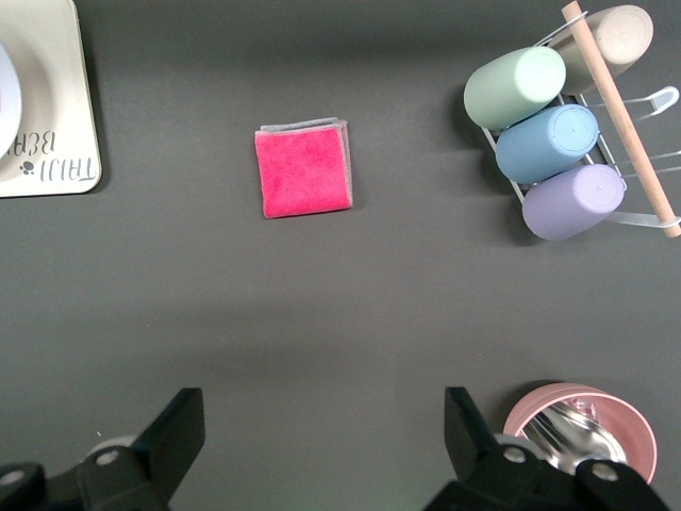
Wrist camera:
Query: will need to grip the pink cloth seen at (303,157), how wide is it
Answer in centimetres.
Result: around 12.2 cm
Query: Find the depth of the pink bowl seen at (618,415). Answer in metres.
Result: around 0.565 m
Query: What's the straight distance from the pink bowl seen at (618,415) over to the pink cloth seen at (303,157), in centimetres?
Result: around 56.0 cm
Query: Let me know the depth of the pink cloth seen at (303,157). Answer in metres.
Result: around 0.550 m
